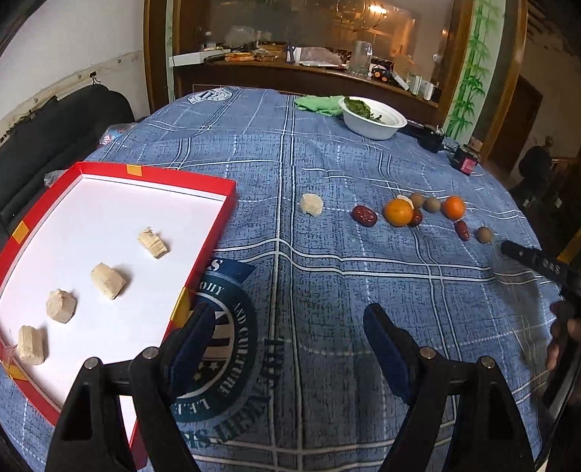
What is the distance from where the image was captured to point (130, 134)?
0.32 metres

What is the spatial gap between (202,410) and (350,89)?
881mm

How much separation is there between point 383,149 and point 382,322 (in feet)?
1.22

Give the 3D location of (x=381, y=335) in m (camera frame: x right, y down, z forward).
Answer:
(0.038, 0.041, 0.085)

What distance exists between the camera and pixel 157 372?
0.06m

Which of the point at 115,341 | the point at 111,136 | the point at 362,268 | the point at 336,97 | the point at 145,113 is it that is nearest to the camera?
the point at 115,341

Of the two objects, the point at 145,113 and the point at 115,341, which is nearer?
the point at 115,341

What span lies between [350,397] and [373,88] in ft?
2.79

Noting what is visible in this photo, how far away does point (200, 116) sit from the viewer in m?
0.40

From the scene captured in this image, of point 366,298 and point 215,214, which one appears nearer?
point 366,298

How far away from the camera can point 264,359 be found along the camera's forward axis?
0.385ft

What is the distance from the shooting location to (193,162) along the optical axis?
0.28m

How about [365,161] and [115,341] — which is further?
[365,161]

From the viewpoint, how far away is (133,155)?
0.939ft

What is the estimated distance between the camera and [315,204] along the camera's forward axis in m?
0.23

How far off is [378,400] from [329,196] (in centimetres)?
20.4

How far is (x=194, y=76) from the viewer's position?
32.03 inches

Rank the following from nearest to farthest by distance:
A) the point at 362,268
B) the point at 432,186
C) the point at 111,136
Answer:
the point at 362,268 → the point at 432,186 → the point at 111,136

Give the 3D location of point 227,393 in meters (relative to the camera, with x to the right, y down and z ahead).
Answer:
(-0.037, 0.092, 0.109)

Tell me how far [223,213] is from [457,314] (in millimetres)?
234

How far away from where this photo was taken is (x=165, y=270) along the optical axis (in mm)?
163

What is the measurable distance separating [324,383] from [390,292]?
9.5 cm

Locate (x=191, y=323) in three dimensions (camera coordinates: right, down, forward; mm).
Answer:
(-41, 36, 85)
